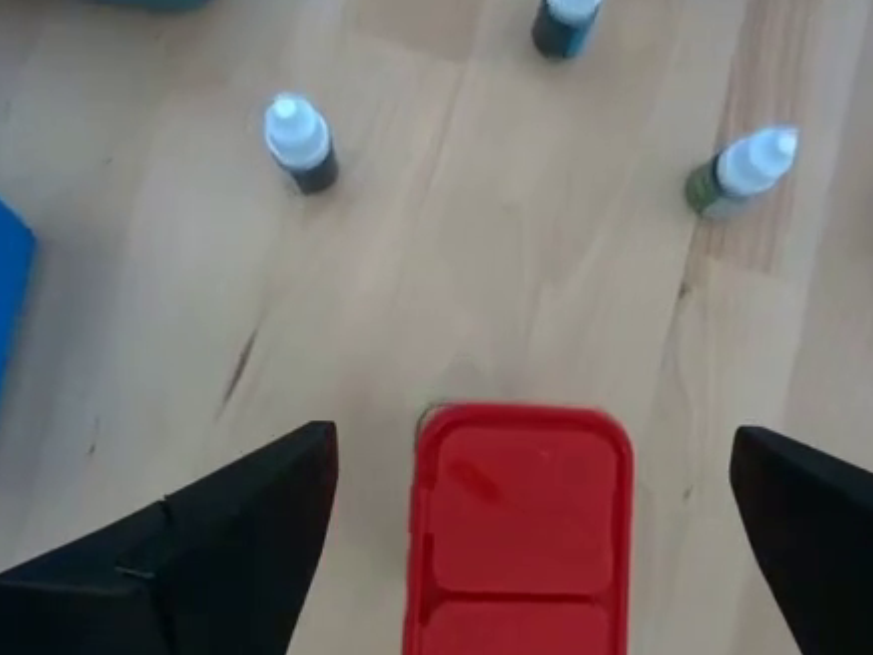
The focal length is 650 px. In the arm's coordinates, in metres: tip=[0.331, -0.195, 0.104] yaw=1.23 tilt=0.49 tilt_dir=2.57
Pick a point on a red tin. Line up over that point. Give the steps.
Red tin: pixel (515, 543)
Going straight down, the gripper lands at: (505, 446)
Error right in the picture ≈ 0.003 m
Error up in the picture ≈ -0.020 m
Picture right, in the arm's axes = (cos(yaw), sin(yaw)) = (cos(1.23), sin(1.23)) = (0.334, 0.942)
Picture up, in the arm's axes = (-sin(yaw), cos(yaw)) = (-0.942, 0.334)
Move = error right * picture right + error up * picture up = 0.003 * (0.334, 0.942) + (-0.020) * (-0.942, 0.334) = (0.020, -0.004) m
Target = tip + move = (0.331, -0.195) + (0.020, -0.004) = (0.351, -0.199) m
Length of the move = sqrt(0.020^2 + (-0.004)^2) = 0.02040 m
Already lined up (within 0.02 m)? 0.02040 >= 0.02, so no
